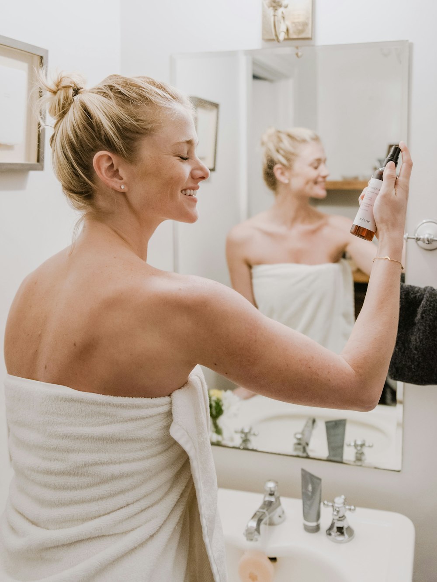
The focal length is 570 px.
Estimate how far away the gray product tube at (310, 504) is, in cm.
133.1
